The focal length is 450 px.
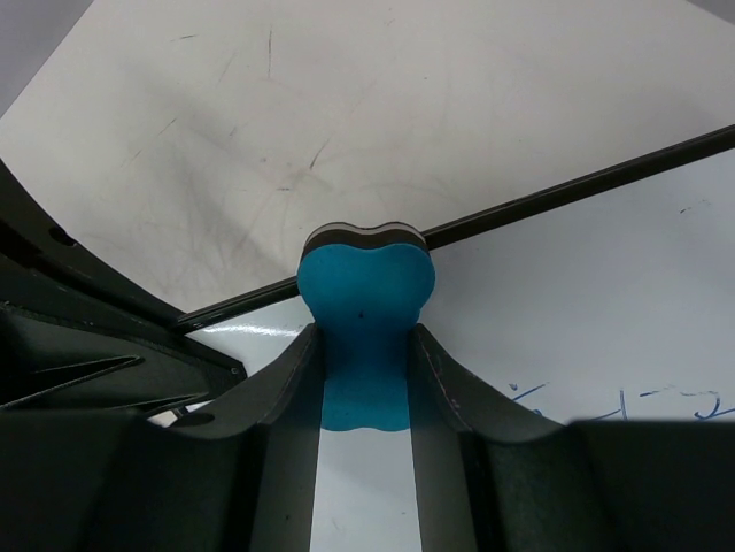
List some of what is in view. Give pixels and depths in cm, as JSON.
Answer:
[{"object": "small blue eraser", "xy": [364, 282], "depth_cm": 12.9}, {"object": "whiteboard", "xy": [597, 286], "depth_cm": 14.6}]

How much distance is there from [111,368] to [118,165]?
26.3cm

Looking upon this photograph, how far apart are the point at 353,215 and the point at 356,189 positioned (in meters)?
0.02

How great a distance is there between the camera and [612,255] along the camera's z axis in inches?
5.56

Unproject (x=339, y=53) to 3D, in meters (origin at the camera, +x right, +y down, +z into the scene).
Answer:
(-0.022, -0.168, 0.327)

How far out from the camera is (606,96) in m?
0.28

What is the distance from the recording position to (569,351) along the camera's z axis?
159mm

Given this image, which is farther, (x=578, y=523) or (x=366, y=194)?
(x=366, y=194)

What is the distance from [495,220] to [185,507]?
0.383 ft

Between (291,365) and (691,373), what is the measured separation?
0.15 m

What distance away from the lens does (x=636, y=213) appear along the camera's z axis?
0.13m

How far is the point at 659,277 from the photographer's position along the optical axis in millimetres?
145

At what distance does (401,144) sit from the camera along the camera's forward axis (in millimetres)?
307

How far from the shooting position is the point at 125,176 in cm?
35.2

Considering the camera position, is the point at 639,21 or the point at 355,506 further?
the point at 639,21

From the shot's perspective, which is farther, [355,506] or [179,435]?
[355,506]

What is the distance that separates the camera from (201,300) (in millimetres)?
322

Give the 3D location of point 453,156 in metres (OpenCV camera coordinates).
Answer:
(0.056, -0.083, 0.298)
